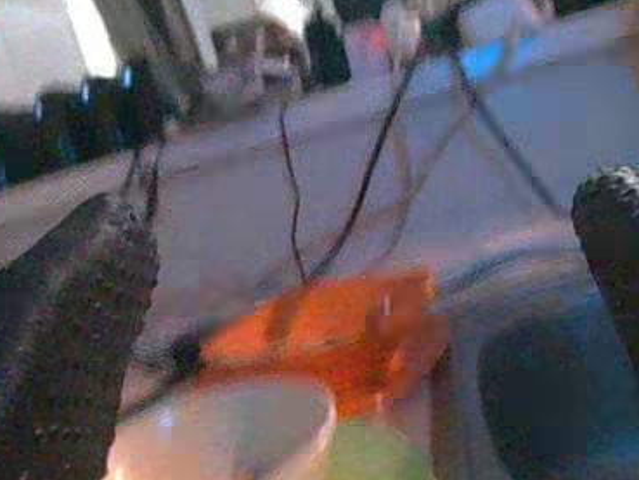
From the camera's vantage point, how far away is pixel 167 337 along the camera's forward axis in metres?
0.74

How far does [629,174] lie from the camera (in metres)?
0.10

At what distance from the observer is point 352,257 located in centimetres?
70.8

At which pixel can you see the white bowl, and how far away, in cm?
(213, 454), 39.9 cm

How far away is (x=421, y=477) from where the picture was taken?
36.6 cm

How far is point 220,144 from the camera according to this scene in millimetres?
690

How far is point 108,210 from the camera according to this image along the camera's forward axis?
9.5 centimetres

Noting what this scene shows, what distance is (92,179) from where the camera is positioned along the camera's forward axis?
2.406 feet

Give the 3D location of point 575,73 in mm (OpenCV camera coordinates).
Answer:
(234, -152, 629)

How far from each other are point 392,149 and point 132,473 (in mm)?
393

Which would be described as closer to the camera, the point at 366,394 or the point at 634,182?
the point at 634,182

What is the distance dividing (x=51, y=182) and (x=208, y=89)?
261 millimetres

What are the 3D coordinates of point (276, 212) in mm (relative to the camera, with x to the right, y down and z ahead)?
(-44, -29, 705)

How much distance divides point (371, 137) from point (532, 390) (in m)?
0.27

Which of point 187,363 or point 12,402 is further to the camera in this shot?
point 187,363

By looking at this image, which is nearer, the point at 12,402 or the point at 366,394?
the point at 12,402

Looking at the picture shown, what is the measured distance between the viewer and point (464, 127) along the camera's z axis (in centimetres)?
65.7

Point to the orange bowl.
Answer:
(321, 330)

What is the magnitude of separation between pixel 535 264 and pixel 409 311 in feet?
0.72
